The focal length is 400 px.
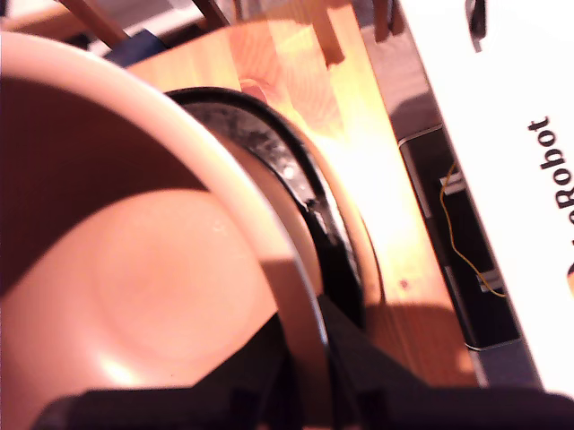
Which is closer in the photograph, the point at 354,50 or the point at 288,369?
the point at 288,369

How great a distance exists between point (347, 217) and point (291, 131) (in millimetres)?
56

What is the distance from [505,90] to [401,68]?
2.797ft

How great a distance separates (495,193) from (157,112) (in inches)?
12.61

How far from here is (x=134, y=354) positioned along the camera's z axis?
0.541 feet

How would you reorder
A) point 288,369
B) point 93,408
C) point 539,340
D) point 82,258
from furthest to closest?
point 539,340
point 82,258
point 288,369
point 93,408

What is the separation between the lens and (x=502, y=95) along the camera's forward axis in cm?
34.2

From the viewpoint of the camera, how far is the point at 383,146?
0.369 metres

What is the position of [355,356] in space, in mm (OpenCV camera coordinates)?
(15, 32, 90)

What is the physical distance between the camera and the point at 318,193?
206 millimetres

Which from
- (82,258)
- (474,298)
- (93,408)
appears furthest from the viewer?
(474,298)

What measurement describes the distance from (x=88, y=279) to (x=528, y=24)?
37.5 centimetres

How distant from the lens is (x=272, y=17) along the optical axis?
40.4 centimetres

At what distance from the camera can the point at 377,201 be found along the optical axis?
36.9 cm

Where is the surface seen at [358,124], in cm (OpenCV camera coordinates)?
(6.3, -8.2, 37.5)

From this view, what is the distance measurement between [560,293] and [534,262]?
0.102 feet

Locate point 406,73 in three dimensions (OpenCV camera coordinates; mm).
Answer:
(322, -386, 1125)

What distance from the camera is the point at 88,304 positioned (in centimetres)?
16.4

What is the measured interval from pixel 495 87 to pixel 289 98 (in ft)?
0.592

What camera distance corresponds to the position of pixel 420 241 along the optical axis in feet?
1.184

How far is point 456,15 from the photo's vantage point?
0.350 meters

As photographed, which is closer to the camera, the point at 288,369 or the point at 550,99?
the point at 288,369

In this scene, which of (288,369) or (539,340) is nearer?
(288,369)
